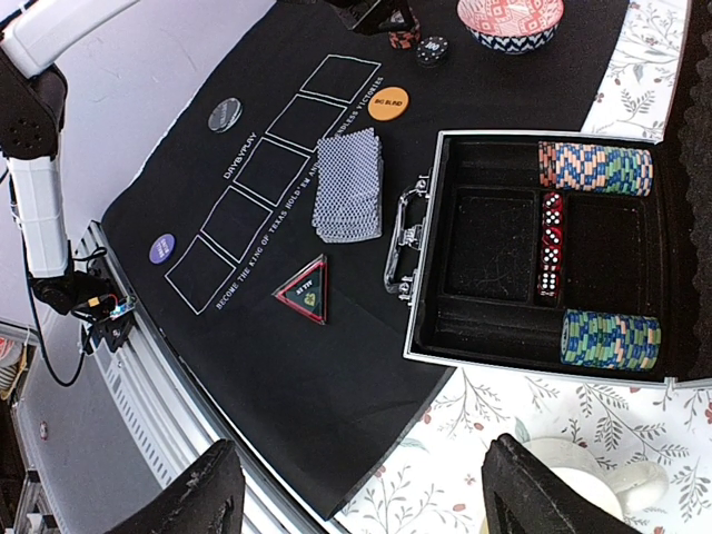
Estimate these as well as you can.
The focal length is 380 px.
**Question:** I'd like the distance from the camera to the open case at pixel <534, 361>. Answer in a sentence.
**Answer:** Along the camera's viewing axis, the open case at pixel <534, 361> is 248 millimetres out.

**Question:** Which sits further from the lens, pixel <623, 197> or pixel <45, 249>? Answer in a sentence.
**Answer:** Comparing pixel <45, 249> with pixel <623, 197>, the object at greater depth is pixel <45, 249>.

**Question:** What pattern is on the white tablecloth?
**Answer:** It has a print of leafy sprigs with small red berries or buds.

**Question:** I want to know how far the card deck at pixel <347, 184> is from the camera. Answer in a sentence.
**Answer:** From the lens, the card deck at pixel <347, 184> is about 362 millimetres away.

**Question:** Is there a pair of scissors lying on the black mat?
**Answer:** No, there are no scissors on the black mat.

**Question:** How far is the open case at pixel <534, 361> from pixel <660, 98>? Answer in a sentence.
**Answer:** Going straight from the open case at pixel <534, 361> to pixel <660, 98> covers 303 millimetres.

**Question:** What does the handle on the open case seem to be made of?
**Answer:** Shiny silver metal

